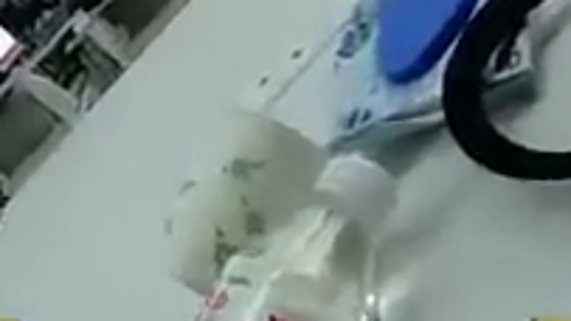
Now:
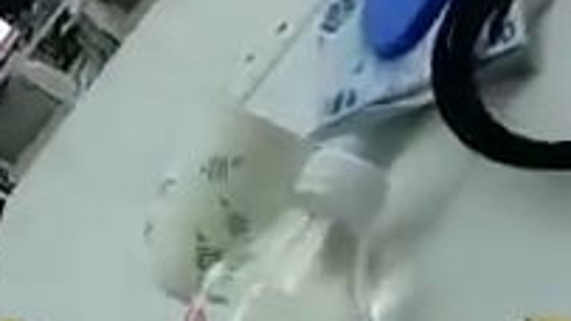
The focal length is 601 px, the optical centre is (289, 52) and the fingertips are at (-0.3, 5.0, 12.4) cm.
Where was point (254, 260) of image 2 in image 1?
[272, 252]
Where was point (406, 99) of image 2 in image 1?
[417, 117]
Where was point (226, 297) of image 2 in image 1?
[248, 279]
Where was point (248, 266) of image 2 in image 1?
[267, 255]
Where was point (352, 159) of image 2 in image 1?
[368, 164]
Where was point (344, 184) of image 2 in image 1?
[359, 186]
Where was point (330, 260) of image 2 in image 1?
[342, 257]
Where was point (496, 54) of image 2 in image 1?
[502, 79]
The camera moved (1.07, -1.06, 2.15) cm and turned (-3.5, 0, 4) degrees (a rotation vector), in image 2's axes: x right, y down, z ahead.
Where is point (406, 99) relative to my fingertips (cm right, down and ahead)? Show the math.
Match in image 1: (417, 117)
Lens distortion: small
Without the rotation = (417, 117) rotated by (3.5, 0, -4) degrees = (419, 71)
Disparity in y = 71 − 99 = -28 px
Pixels from centre = 71 − 52 = 19 px
Depth = (focal length × move down − pixels from centre × move ahead) ÷ disparity = (601 × (-1.06) − 19 × 2.15) ÷ (-28) = (-637.06 − 40.85) ÷ (-28) = -677.91 ÷ (-28) = 24.2 cm
Right of the camera = (x − centre x) × depth ÷ focal length = (406 − 289) × 24.2 ÷ 601 = 4.7 cm
Down from the camera = (y − centre y) × depth ÷ focal length = (99 − 52) × 24.2 ÷ 601 = 1.9 cm
Offset = (right, down, depth) − fingertips = (4.7, 1.9, 24.2) − (-0.3, 5.0, 12.4) = (5.0, -3.1, 11.8) cm
Would closing now pinch that exact spot? no
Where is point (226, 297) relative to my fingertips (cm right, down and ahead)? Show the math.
Match in image 1: (248, 279)
Lens distortion: large, but it has little effect on this depth
Without the rotation = (248, 279) rotated by (3.5, 0, -4) degrees = (263, 240)
Disparity in y = 240 − 297 = -57 px
Pixels from centre = 240 − 52 = 188 px
Depth = (focal length × move down − pixels from centre × move ahead) ÷ disparity = (601 × (-1.06) − 188 × 2.15) ÷ (-57) = (-637.06 − 404.2) ÷ (-57) = -1041.26 ÷ (-57) = 18.3 cm
Right of the camera ≈ -2.0 cm
Down from the camera ≈ 7.9 cm
Offset = (right, down, depth) − fingertips = (-2.0, 7.9, 18.3) − (-0.3, 5.0, 12.4) = (-1.7, 2.9, 5.9) cm
Would closing now pinch that exact spot? no
